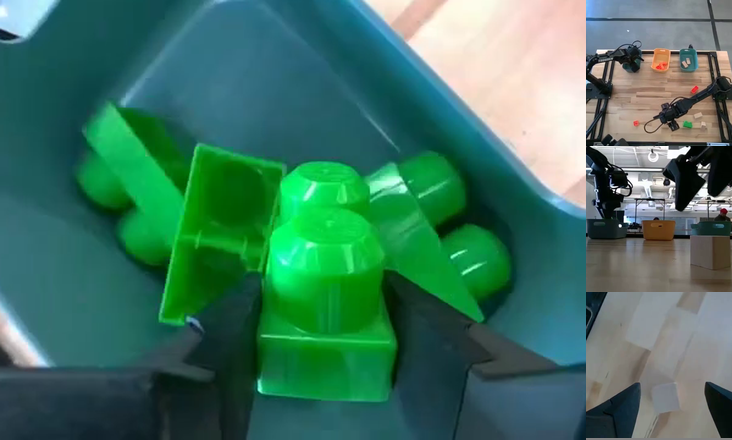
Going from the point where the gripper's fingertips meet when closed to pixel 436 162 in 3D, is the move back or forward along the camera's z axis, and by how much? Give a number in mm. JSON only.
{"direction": "forward", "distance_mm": 34}

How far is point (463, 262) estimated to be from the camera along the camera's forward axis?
0.430ft

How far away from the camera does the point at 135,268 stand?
6.75 inches

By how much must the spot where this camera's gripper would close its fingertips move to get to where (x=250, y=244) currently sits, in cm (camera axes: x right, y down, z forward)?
(-2.3, -1.2, 2.7)

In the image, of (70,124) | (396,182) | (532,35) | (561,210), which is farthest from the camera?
(70,124)

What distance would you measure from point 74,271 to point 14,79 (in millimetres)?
75

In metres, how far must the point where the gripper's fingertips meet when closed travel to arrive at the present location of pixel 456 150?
0.070

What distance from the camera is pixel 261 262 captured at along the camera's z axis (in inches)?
5.16

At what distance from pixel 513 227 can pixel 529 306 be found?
27 millimetres

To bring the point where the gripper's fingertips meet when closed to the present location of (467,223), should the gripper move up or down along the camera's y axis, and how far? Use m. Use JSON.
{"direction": "up", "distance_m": 0.019}

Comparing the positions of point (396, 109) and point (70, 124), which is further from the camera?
point (70, 124)

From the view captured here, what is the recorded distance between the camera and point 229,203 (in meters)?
0.142

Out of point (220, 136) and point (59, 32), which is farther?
point (220, 136)

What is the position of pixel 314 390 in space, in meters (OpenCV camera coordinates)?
(0.005, 0.038, 0.087)

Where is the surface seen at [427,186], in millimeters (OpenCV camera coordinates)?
(47, -12, 139)

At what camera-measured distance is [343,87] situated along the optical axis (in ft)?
0.551

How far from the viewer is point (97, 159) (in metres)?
0.166

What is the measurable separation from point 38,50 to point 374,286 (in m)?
0.151

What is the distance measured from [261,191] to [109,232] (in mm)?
79

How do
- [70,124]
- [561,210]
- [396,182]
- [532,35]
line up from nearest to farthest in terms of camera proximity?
[561,210] < [396,182] < [532,35] < [70,124]

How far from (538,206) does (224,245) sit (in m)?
0.097

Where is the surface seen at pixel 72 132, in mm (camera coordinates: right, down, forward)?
(-101, -40, 178)

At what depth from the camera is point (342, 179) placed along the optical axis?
0.104 meters

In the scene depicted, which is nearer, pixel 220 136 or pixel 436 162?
pixel 436 162

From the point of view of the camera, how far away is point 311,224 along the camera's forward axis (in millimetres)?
89

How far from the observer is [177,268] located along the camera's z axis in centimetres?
13.3
